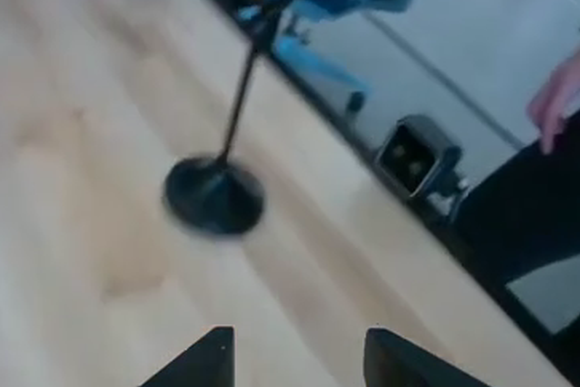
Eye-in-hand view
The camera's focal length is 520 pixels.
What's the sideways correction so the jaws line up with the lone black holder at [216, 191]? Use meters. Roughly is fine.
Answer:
0.04 m left.
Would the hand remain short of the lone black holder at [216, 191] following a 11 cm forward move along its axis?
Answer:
Yes.
